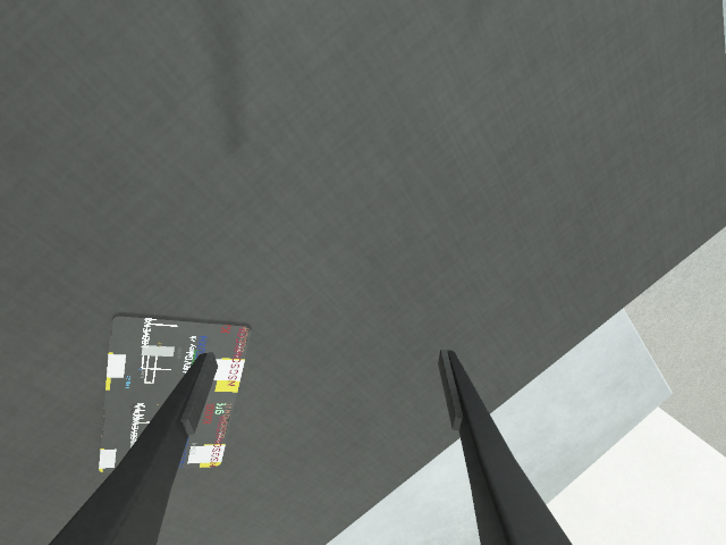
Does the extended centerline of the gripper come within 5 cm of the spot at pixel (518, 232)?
no
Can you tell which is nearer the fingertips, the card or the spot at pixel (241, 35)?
the card
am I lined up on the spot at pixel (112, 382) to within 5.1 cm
no
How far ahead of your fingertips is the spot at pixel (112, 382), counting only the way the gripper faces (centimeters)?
1.7 cm
